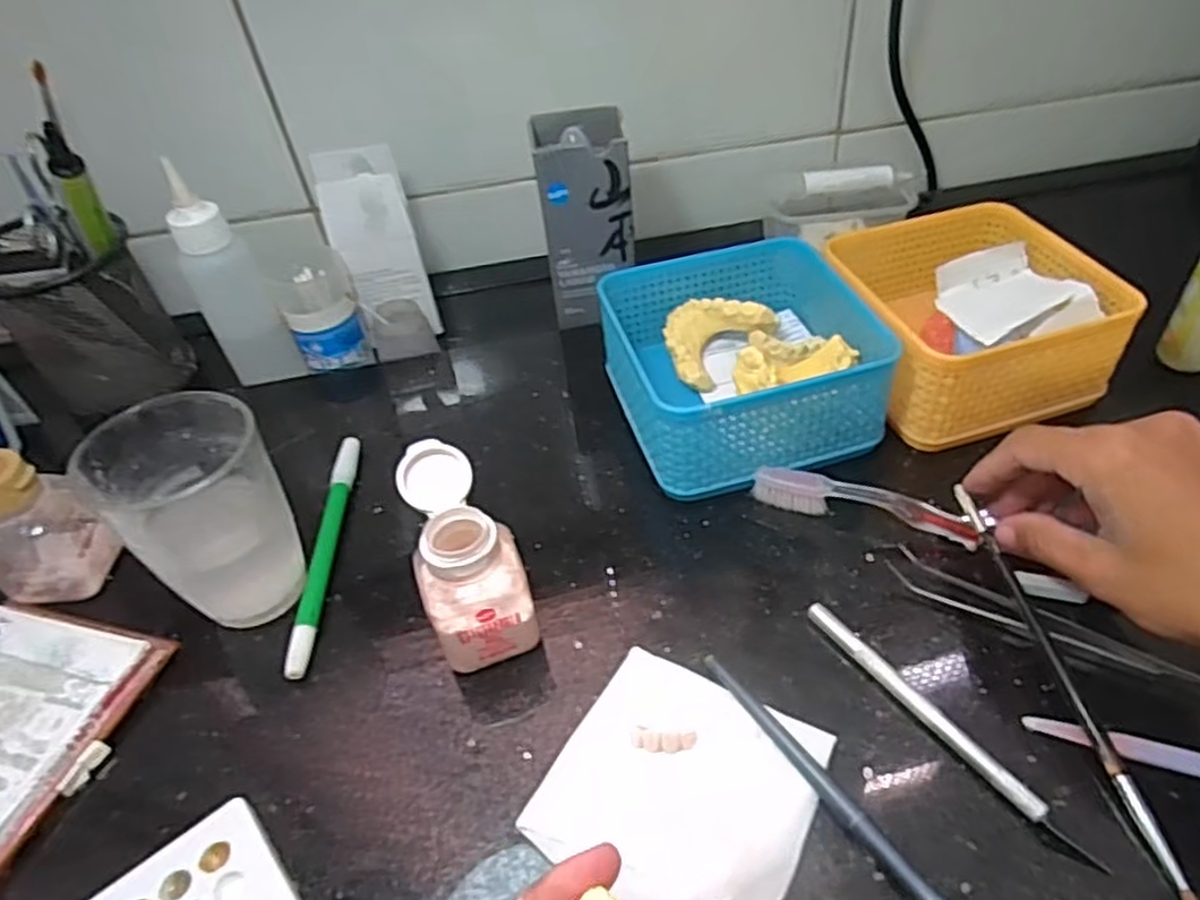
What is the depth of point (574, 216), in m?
0.470
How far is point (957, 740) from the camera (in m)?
0.305
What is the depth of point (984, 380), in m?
0.425
